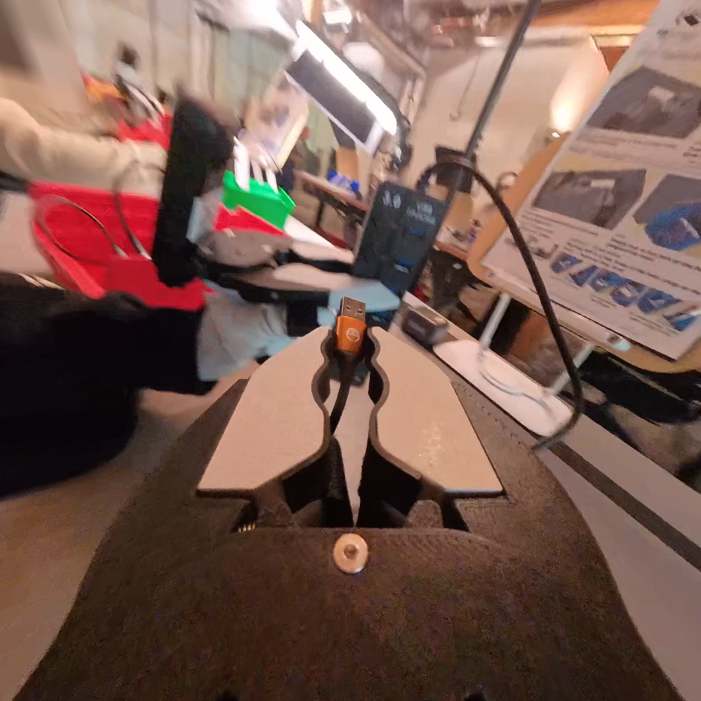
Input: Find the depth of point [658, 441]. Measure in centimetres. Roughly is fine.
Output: ~215 centimetres
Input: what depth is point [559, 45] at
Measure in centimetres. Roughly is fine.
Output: ~359 centimetres
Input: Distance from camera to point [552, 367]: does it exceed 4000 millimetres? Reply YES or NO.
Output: NO
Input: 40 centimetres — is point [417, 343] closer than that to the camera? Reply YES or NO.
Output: NO
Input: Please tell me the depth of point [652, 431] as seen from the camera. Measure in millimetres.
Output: ~2266 millimetres
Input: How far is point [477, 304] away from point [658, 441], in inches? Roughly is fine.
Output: ~78 inches
